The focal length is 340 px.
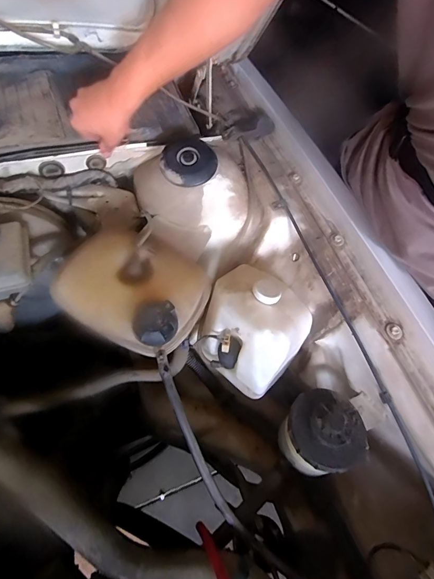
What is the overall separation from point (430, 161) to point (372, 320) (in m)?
0.23

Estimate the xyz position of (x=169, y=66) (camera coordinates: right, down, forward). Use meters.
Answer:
(-0.060, -0.288, 0.425)

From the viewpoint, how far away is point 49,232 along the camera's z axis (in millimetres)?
563

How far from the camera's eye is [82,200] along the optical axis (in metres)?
0.62

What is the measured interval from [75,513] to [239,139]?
66.0 centimetres

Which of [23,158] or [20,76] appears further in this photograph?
[20,76]

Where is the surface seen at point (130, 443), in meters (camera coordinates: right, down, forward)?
(-0.228, 0.403, 0.935)

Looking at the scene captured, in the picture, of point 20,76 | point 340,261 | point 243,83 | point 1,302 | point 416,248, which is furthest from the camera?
point 243,83

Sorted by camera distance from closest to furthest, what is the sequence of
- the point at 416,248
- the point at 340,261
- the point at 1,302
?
the point at 416,248
the point at 1,302
the point at 340,261

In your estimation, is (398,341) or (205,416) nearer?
(398,341)

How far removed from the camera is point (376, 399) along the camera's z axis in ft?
1.71

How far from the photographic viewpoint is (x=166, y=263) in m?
0.52

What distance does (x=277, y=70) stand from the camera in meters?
0.87

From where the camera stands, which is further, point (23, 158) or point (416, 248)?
point (23, 158)

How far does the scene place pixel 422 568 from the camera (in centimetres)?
47.8

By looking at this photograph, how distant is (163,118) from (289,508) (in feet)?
2.48

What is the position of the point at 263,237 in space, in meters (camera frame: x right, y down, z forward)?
(0.082, -0.094, 0.595)

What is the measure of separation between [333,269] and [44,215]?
477 millimetres

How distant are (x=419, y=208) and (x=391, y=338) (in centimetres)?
18.2

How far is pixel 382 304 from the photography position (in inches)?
20.26

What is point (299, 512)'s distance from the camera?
627 mm

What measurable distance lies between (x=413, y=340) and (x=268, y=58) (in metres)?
0.77

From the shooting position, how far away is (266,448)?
0.66 meters
